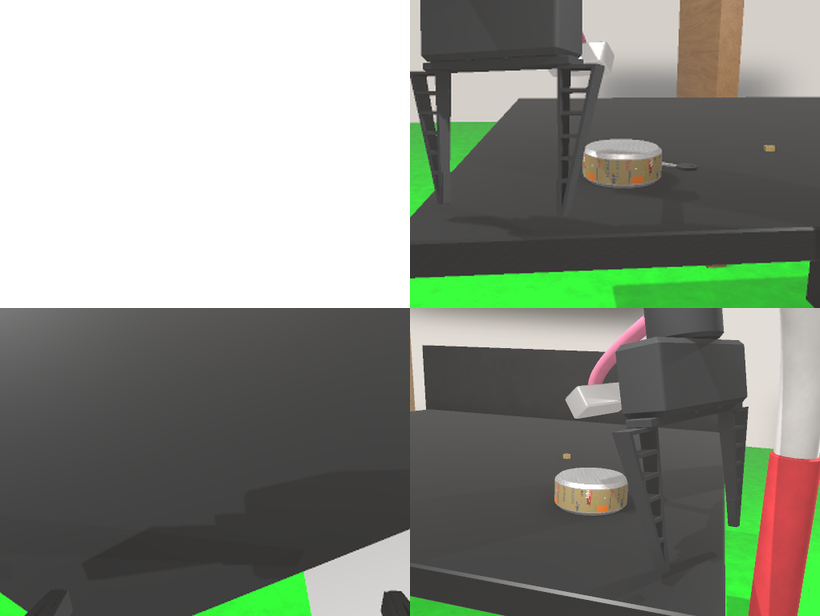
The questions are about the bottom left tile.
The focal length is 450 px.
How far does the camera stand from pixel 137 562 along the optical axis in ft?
0.54

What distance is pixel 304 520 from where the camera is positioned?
0.494 feet

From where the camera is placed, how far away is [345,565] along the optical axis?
0.60 meters

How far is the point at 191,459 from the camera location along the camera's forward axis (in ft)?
0.45

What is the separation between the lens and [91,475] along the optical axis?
143 mm

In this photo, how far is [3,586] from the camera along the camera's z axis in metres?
0.17

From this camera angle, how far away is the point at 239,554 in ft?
0.53
